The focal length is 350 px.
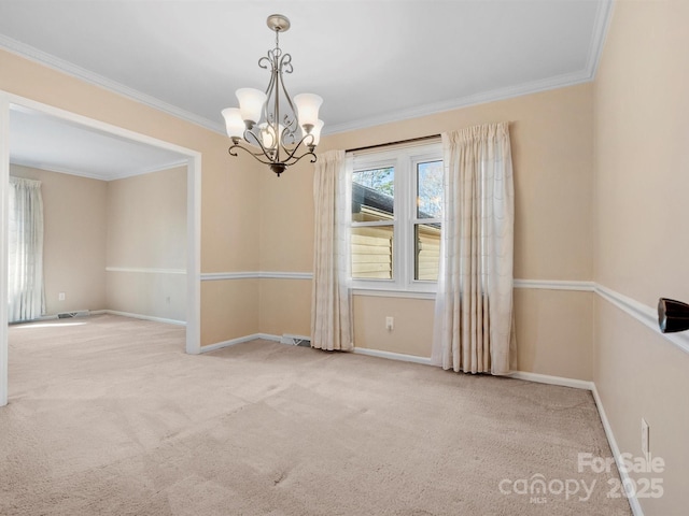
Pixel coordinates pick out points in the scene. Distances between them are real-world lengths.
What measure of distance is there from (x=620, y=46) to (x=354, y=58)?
168 cm

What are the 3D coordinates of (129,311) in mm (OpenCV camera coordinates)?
(-3942, 978, 6402)

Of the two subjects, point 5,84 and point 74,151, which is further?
point 74,151

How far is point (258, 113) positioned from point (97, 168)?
18.1ft

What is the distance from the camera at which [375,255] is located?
3980 millimetres

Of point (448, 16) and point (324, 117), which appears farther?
point (324, 117)

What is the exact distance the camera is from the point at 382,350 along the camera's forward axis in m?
3.80

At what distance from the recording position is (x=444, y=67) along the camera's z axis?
2.82 metres

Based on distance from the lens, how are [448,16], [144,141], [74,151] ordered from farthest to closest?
[74,151] → [144,141] → [448,16]

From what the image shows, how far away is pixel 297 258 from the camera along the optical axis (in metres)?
4.40

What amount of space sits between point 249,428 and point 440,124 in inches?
124

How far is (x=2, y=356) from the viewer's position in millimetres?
2459

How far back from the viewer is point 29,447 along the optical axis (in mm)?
1915

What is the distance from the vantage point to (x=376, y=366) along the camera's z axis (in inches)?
137

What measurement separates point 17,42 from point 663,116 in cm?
383

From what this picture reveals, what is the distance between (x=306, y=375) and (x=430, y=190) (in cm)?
222

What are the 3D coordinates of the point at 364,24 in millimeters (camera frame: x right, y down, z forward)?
(132, -1551, 2311)

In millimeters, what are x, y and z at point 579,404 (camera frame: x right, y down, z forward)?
(1700, 1062, 2521)

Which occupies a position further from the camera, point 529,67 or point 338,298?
point 338,298

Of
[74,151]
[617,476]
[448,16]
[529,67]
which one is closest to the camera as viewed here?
[617,476]

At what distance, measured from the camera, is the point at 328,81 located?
305 centimetres

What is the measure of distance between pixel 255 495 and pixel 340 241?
8.89 ft

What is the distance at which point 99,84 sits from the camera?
302cm
